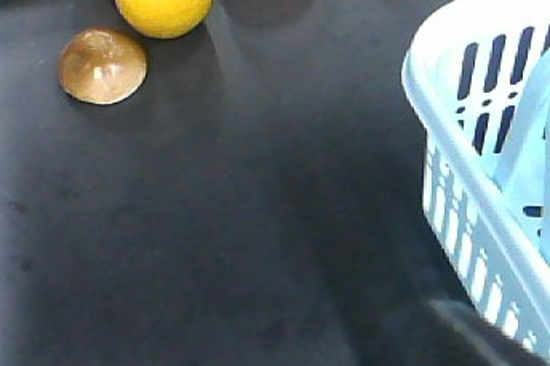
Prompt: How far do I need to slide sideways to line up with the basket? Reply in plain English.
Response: That's 146 millimeters to the right.

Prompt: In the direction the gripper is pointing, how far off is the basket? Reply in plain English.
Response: Still 186 millimeters.

